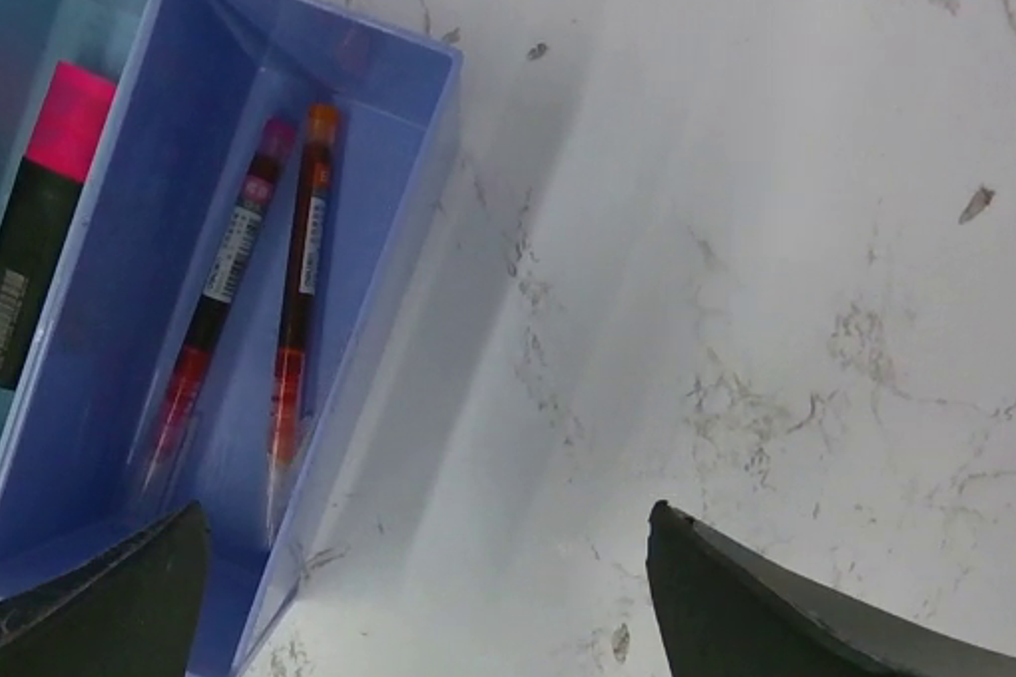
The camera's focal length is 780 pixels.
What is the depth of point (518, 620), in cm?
25.9
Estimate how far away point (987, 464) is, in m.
0.240
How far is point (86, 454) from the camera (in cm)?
23.3
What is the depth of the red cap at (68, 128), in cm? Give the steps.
Physical size ~ 3.3 cm
Endpoints: (53, 171), (89, 71)
Size in pixels = sqrt((89 - 53)**2 + (171 - 71)**2) = 106 px
Depth = focal length * physical size / size in pixels = 780 * 3.3 / 106 = 24.3 cm
